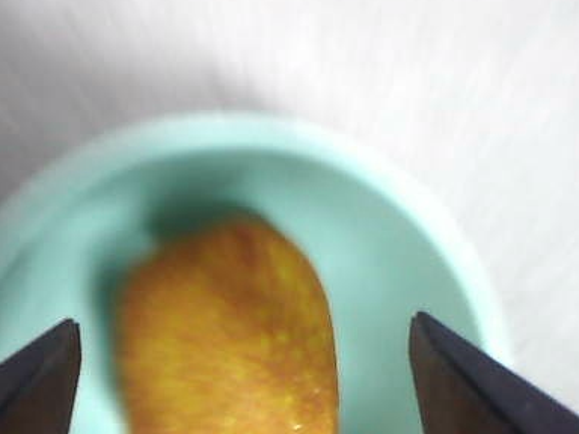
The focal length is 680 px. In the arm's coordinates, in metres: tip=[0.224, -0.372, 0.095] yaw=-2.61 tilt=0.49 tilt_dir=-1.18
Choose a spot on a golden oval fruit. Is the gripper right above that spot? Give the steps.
Golden oval fruit: at (228, 368)
Going straight down, the gripper lands at: (242, 319)
Offset right in the picture ≈ -0.002 m
Offset up in the picture ≈ -0.010 m
Picture right, in the arm's axes = (cos(yaw), sin(yaw)) = (cos(-2.61), sin(-2.61)) = (-0.862, -0.507)
Picture up, in the arm's axes = (-sin(yaw), cos(yaw)) = (0.507, -0.862)
Move = offset right × picture right + offset up × picture up = -0.002 × (-0.862, -0.507) + (-0.010) × (0.507, -0.862) = (-0.003, 0.010) m
Target = tip + move = (0.224, -0.372) + (-0.003, 0.010) = (0.221, -0.362) m
Length of the move = √((-0.003)² + 0.010²) = 0.010 m
Lined up (within 0.02 m)? 0.010 < 0.02, so yes
